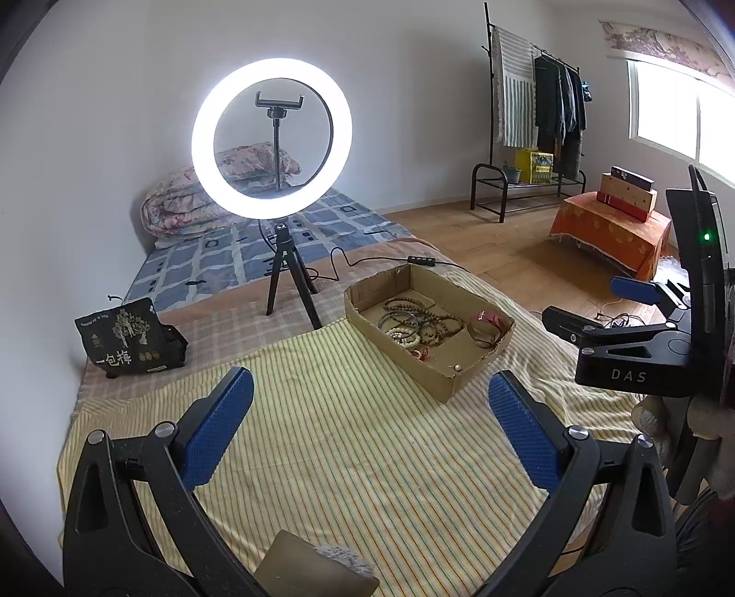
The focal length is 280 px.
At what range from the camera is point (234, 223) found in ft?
3.77

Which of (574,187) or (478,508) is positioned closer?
(478,508)

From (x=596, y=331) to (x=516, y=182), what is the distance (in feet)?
7.03

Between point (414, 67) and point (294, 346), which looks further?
point (414, 67)

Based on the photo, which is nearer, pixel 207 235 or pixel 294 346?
pixel 294 346

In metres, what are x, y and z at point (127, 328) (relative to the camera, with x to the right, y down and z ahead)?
(-0.436, 0.070, 0.373)

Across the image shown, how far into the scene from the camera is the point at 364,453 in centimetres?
31.1

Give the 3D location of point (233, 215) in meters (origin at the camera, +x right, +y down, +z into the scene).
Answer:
(-0.601, -0.332, 1.133)

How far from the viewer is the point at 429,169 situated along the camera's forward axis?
199.9 cm

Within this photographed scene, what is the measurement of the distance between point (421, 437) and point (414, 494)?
0.263ft

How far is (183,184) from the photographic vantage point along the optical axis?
92.2 cm

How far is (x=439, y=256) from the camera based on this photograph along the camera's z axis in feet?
2.42

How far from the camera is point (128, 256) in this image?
2.633 ft

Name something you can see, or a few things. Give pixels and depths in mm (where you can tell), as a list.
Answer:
- red strap (489,317): 411 mm
- striped yellow cloth (321,459): 304 mm
- black tripod (284,242): 474 mm
- shallow cardboard tray (397,284): 573 mm
- black printed bag (126,339)

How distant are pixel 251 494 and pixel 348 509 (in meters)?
0.12

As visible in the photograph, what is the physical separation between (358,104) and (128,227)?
1.48 meters

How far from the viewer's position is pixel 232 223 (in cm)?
114.2

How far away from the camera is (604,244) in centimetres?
118.2
